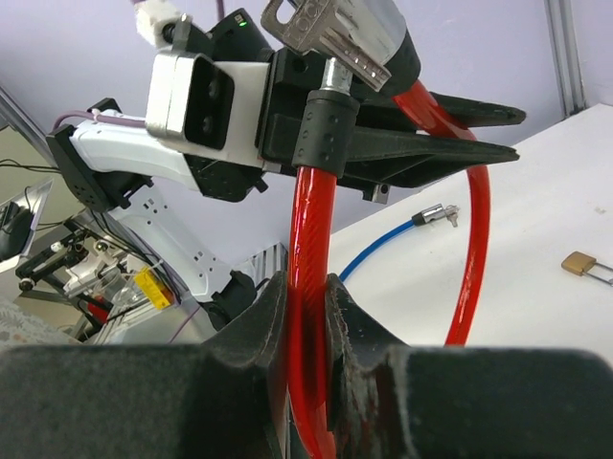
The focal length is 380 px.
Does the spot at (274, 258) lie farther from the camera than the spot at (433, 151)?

Yes.

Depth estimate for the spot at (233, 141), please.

21.0 cm, roughly.

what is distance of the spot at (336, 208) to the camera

Maybe 90.3 cm.

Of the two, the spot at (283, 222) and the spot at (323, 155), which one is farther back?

Farther: the spot at (283, 222)

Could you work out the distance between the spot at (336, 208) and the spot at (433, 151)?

Straight line: 72.0 cm.

